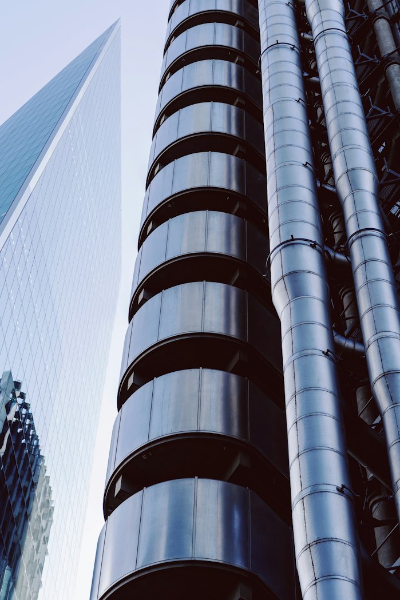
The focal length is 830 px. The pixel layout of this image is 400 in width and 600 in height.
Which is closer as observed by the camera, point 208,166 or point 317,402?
point 317,402

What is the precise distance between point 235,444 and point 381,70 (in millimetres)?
16147

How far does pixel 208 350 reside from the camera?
1069 inches

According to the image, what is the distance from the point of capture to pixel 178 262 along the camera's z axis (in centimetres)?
2970

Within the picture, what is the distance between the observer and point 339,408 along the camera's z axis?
18980mm

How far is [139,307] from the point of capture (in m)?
30.5

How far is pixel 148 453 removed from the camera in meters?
24.2

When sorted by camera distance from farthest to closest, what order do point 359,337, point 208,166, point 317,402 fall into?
point 208,166 → point 359,337 → point 317,402

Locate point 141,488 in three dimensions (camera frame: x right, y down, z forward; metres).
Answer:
(-1.77, 5.72, 25.46)

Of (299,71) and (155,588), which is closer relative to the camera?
(155,588)

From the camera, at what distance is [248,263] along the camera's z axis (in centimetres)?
2885

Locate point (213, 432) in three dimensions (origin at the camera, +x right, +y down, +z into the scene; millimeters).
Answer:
(366, 3663, 23028)

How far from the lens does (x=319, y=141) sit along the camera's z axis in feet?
108

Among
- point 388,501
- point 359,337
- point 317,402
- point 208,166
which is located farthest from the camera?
point 208,166

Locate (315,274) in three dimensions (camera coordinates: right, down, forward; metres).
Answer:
(3.03, -0.68, 21.83)

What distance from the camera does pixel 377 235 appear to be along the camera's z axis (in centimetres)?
2202

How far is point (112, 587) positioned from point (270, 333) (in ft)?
31.7

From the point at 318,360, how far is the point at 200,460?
255 inches

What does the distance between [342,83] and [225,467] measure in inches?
512

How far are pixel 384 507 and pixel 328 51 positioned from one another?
15539 millimetres

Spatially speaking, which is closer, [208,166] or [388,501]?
[388,501]

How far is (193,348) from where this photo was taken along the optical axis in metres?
27.0

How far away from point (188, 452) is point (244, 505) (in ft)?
9.93
